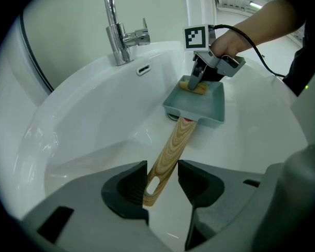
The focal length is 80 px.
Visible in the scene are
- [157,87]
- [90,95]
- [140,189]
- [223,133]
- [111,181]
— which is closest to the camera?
[111,181]

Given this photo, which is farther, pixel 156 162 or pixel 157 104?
pixel 157 104

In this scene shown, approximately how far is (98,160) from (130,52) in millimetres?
270

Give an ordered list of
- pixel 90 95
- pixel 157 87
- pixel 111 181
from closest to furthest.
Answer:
pixel 111 181 → pixel 90 95 → pixel 157 87

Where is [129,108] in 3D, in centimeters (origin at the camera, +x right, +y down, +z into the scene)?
(-6.4, -4.0, 17.0)

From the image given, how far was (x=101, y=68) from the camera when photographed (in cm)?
14.8

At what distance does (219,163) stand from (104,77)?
305mm

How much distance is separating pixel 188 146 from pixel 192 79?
189mm

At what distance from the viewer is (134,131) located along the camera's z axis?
0.193 metres

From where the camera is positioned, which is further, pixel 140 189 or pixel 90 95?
pixel 90 95

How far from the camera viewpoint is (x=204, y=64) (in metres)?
0.144

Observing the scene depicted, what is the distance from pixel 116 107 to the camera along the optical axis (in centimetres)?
14.7

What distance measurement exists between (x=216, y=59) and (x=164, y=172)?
242 millimetres

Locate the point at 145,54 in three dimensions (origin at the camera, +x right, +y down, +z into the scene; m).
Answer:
(-0.045, -0.245, 0.210)

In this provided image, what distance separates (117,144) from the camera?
16.5 cm

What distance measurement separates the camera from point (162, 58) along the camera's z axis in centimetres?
20.0

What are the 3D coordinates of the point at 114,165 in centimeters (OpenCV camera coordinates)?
(-9.6, 8.7, 15.4)

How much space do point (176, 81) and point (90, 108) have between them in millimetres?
307

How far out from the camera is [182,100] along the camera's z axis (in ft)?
0.798

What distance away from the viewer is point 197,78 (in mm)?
185

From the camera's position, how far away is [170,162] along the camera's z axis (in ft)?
0.334

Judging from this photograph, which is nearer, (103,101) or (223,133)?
(103,101)

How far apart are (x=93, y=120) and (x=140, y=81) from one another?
0.133 meters
